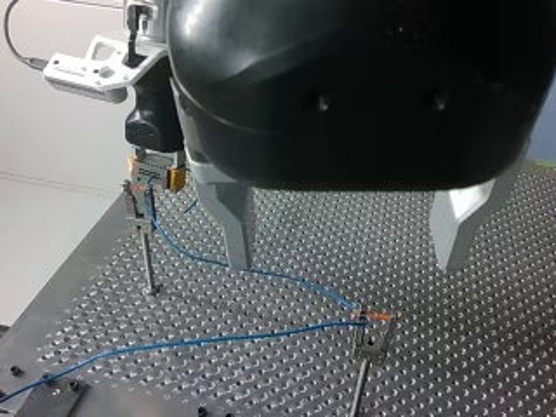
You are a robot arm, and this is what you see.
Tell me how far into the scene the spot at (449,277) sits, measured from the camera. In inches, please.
Roughly 29.3 inches.

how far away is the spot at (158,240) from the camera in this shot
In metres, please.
It's 0.777 metres away.

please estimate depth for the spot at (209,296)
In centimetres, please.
About 69.3 centimetres.

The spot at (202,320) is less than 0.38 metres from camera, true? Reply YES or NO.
NO

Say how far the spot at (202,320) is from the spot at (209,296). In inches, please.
About 1.6 inches, straight-line.

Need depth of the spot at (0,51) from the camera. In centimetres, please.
173.3 centimetres.

